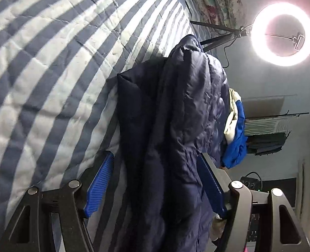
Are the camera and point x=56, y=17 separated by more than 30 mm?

yes

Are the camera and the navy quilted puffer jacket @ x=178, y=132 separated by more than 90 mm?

yes

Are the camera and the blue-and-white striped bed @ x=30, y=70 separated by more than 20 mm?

yes

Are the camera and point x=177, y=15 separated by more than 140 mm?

yes

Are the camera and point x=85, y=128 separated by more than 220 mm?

no

